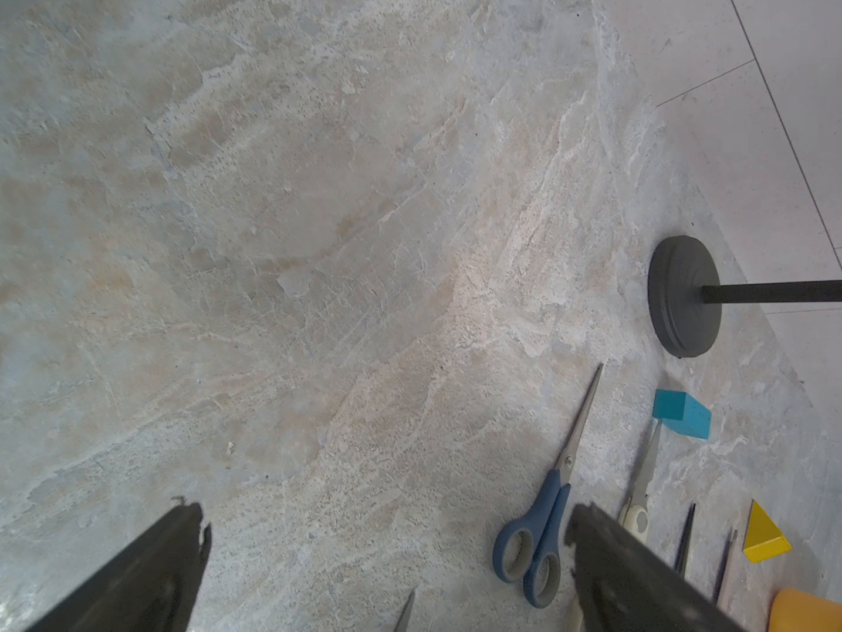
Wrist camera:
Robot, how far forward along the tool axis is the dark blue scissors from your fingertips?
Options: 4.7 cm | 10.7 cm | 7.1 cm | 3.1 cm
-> 10.7 cm
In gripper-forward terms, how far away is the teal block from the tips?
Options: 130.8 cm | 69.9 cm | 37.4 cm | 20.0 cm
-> 20.0 cm
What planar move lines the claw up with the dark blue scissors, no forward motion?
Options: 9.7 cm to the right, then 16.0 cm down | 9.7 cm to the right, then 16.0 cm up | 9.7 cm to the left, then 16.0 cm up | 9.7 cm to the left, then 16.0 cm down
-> 9.7 cm to the right, then 16.0 cm down
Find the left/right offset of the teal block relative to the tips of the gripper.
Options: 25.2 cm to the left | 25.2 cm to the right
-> 25.2 cm to the right
